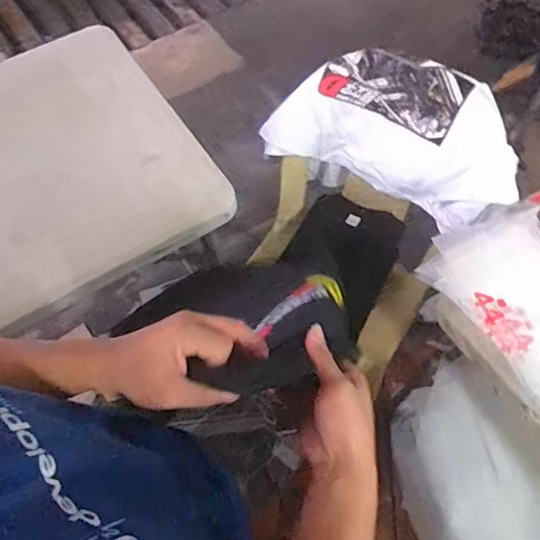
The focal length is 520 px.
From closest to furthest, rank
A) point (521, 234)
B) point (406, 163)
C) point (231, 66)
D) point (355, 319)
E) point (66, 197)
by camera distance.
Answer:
1. point (521, 234)
2. point (66, 197)
3. point (406, 163)
4. point (355, 319)
5. point (231, 66)

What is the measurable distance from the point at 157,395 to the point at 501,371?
1.745ft

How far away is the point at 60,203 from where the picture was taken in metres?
0.946

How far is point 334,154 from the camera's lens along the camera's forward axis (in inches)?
46.38

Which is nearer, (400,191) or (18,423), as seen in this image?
(18,423)

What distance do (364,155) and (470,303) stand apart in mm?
456

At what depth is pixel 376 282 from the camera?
3.945 feet

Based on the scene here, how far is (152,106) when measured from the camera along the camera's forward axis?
3.243 feet

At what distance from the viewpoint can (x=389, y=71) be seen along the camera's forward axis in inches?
40.15

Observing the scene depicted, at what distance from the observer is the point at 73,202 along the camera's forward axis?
0.941 meters

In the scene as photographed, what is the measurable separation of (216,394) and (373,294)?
80.5cm

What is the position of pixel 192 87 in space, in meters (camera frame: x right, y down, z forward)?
(-0.362, -0.848, 2.402)

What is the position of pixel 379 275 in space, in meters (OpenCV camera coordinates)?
(0.255, 0.013, 1.203)

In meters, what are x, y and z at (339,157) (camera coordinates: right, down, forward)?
(0.157, -0.254, 1.171)

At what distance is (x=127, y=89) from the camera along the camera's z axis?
3.360ft

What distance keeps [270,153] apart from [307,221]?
0.638ft

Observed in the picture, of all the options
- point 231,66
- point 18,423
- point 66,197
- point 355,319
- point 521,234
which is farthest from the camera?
point 231,66

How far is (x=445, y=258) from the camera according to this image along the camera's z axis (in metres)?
0.864

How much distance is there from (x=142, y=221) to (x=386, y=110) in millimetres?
542

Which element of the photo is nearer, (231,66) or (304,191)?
(304,191)

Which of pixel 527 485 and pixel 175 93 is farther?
pixel 175 93

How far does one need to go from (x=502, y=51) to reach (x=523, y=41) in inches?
3.75

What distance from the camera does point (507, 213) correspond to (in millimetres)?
912
